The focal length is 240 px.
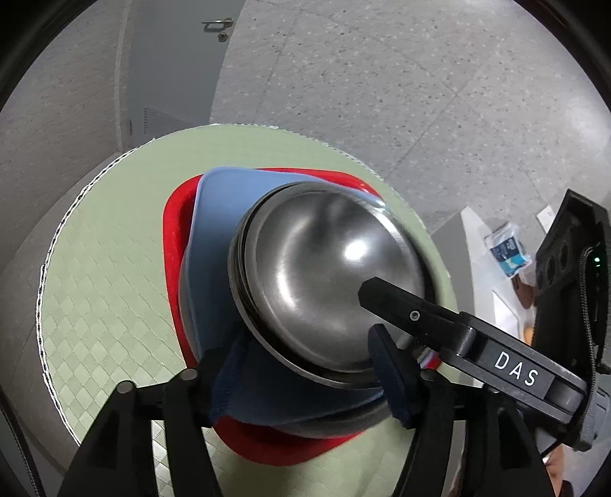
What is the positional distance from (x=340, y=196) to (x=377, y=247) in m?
0.044

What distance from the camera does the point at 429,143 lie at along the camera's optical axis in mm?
578

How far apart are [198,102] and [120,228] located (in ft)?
2.405

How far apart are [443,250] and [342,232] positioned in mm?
807

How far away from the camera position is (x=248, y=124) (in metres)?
0.705

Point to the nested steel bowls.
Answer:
(328, 275)

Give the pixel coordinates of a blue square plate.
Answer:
[213,244]

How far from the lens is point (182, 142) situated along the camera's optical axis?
0.296m

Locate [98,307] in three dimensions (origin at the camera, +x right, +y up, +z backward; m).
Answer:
(-0.195, -0.039, -0.167)

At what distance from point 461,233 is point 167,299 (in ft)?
2.825

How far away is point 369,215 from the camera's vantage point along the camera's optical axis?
0.163 metres

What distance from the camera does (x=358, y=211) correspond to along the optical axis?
0.525ft

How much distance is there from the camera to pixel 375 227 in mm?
165

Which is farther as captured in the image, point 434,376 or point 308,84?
point 308,84

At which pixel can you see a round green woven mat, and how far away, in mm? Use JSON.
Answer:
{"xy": [106, 267], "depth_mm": 185}

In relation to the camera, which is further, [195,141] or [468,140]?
[468,140]

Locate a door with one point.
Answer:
(171, 68)

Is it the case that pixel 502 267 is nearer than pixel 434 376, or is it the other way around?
pixel 434 376

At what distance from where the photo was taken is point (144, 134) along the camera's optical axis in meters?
0.850

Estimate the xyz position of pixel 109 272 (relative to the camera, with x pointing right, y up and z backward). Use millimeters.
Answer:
(-194, -6, -185)

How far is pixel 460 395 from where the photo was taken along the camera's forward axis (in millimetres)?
68
